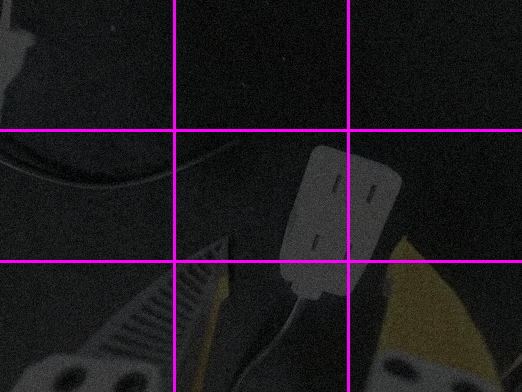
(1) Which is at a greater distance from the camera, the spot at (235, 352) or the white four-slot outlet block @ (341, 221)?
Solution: the spot at (235, 352)
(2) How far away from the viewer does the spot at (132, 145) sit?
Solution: 0.146 m
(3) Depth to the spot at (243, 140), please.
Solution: 0.142 m
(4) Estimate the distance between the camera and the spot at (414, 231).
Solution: 0.146 m
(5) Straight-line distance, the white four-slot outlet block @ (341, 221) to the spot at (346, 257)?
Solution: 0.014 m
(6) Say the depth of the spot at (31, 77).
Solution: 0.142 m
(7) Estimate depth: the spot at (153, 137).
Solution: 0.144 m
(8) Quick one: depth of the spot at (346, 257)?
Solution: 0.136 m
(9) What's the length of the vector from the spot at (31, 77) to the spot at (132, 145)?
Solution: 0.045 m
